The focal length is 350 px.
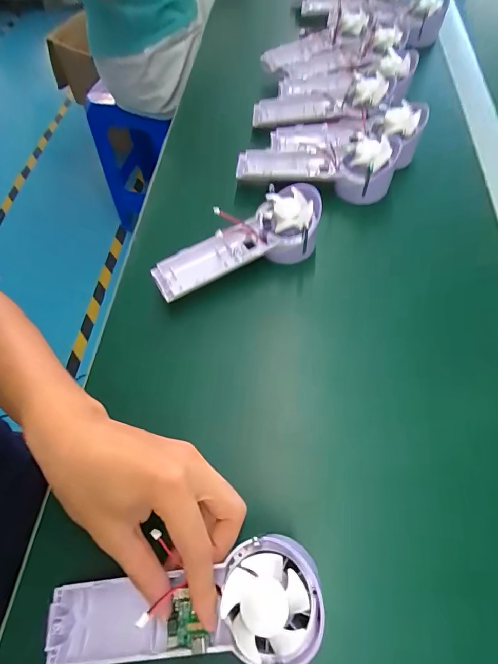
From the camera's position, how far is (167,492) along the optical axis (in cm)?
20.2

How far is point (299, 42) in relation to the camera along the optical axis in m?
0.526

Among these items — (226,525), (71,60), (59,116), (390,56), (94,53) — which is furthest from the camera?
(59,116)

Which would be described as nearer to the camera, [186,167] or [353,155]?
[353,155]

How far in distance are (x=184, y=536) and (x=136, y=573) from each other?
0.042m

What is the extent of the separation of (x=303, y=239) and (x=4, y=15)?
255.4 cm

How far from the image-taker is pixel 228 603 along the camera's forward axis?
0.199 meters

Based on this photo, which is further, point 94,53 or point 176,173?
point 176,173

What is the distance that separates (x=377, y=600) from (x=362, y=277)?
406 mm

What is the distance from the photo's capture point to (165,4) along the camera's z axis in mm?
781

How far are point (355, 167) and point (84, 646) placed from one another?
46.6 cm

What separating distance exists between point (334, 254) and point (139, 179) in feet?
3.860

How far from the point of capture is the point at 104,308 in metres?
1.207

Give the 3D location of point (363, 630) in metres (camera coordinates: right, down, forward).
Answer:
(0.139, 0.361, 0.428)

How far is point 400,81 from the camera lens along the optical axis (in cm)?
44.5

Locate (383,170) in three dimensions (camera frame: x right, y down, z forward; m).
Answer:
(0.140, -0.169, 0.369)

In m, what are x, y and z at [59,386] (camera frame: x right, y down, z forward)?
(-0.143, 0.041, 0.267)

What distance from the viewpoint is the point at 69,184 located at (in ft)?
5.283

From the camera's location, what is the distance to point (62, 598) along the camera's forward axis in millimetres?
235

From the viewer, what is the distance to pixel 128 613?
24.3cm

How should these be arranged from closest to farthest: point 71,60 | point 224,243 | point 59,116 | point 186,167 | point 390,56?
point 224,243
point 390,56
point 71,60
point 186,167
point 59,116

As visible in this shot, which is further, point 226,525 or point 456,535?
point 456,535

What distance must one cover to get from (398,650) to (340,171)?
0.542m
